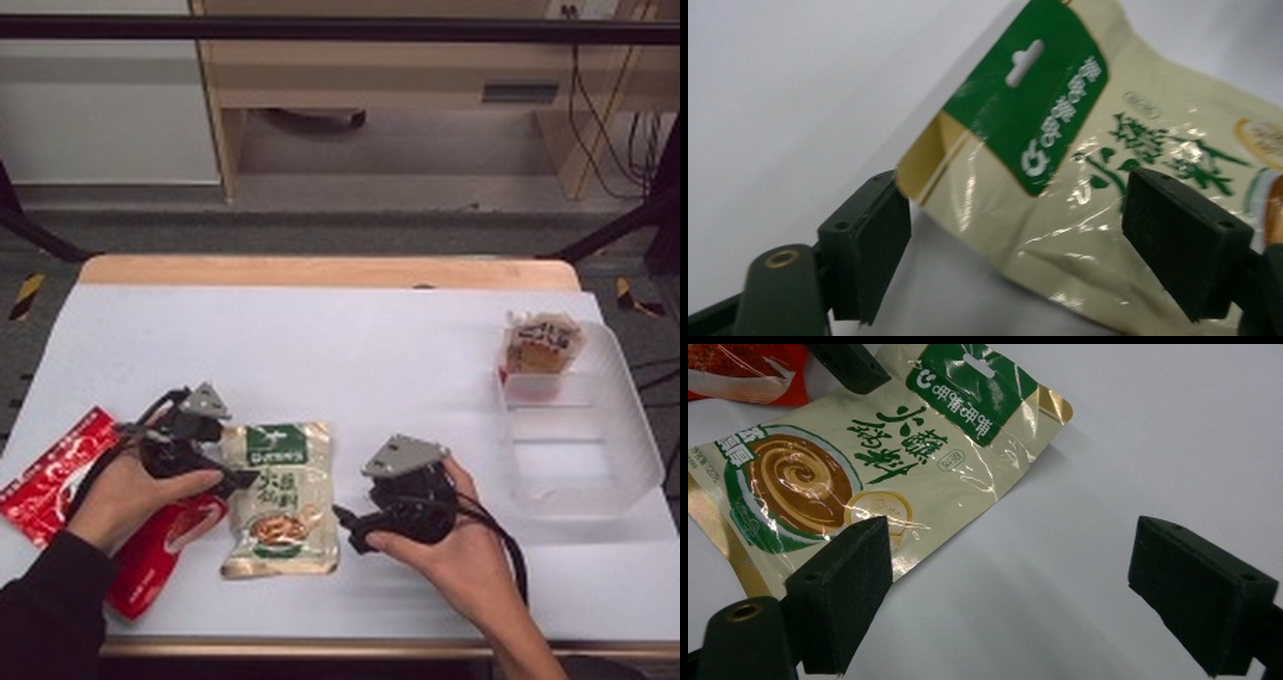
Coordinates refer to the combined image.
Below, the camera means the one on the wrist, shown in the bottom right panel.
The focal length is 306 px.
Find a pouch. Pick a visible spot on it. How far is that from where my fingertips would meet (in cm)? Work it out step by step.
Where the fingertips would meet: pixel (1009, 529), depth: about 11.2 cm
Pouch: pixel (877, 463), depth: about 15.5 cm
Ahead = object depth - fingertip depth = 15.5 - 11.2 = 4.3 cm
Right of the fingertips: about -6.3 cm
Down from the fingertips: about -3.1 cm
Total distance = sqrt(ahead^2 + right^2 + down^2) = sqrt(4.3^2 + (-6.3)^2 + (-3.1)^2) = 8.2 cm
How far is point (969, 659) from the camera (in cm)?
12.2
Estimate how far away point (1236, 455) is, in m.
0.196
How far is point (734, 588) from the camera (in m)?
0.128
